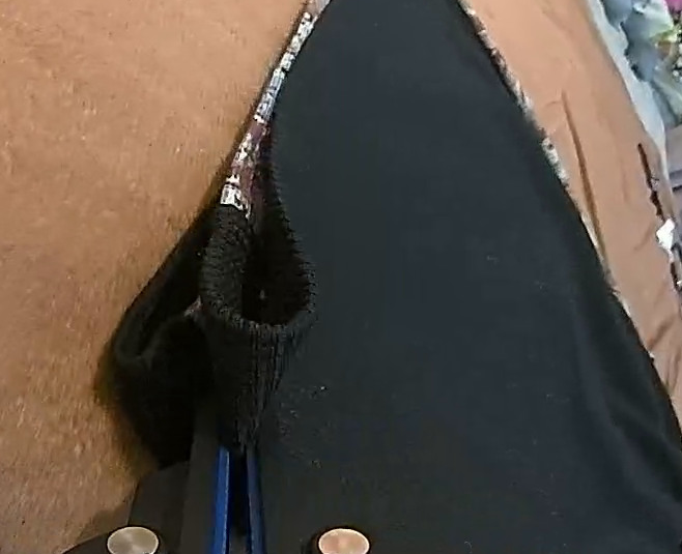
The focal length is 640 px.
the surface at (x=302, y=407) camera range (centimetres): 16
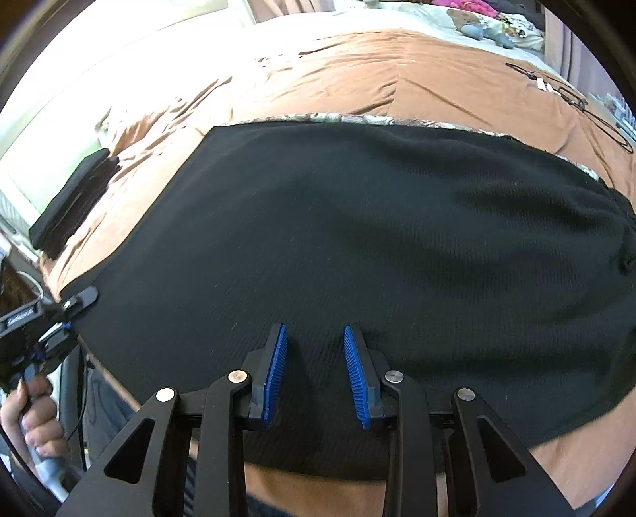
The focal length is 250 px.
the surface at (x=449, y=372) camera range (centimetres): 11
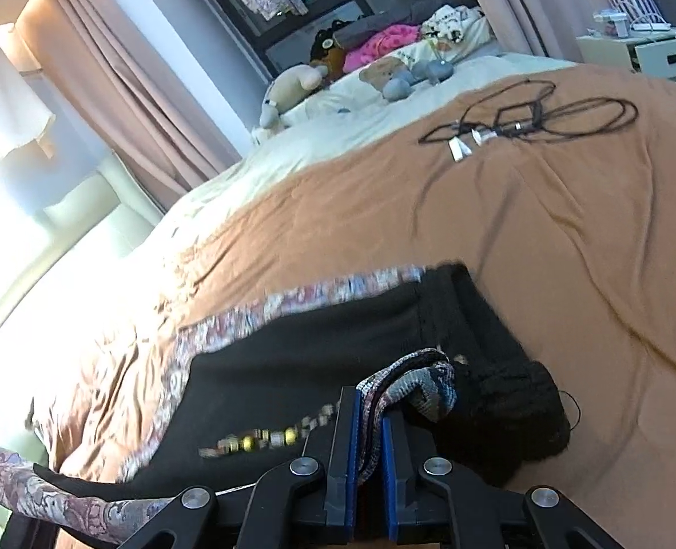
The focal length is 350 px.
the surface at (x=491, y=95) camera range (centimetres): 58
